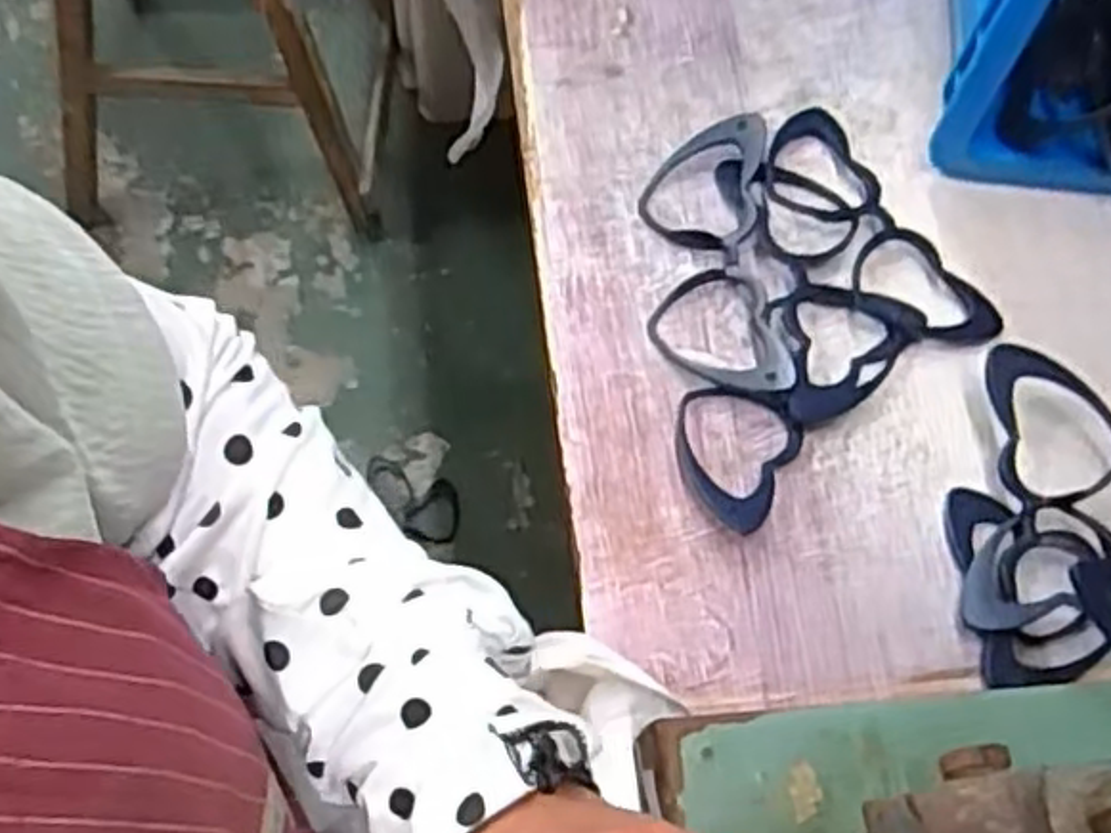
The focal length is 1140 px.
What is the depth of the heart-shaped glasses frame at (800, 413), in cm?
52.3
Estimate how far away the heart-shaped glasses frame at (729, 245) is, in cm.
54.5
